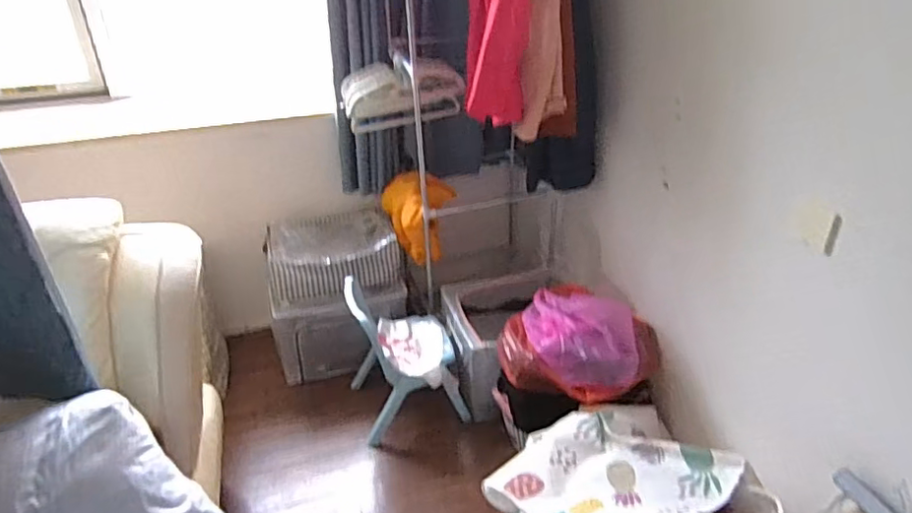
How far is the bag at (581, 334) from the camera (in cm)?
184.7
